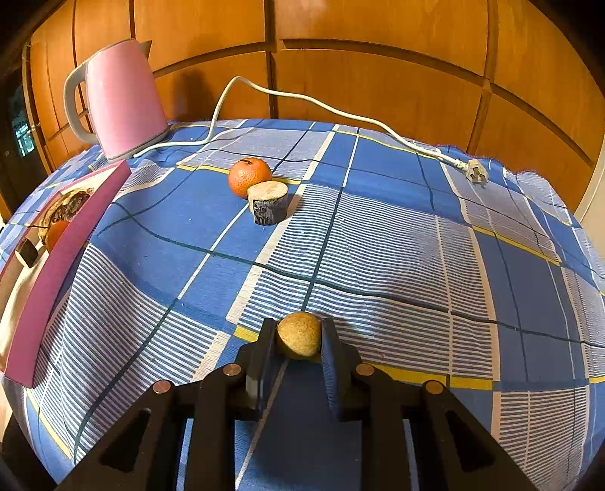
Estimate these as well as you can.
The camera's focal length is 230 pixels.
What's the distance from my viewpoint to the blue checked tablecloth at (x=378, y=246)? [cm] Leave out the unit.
16.2
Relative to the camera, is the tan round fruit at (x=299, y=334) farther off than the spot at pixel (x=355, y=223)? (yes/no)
No
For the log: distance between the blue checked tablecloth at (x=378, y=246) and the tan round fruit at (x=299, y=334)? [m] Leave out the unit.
0.093
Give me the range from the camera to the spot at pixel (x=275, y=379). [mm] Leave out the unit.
102
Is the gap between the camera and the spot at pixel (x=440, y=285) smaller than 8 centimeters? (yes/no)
No
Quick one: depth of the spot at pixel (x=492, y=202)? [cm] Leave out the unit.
21.0
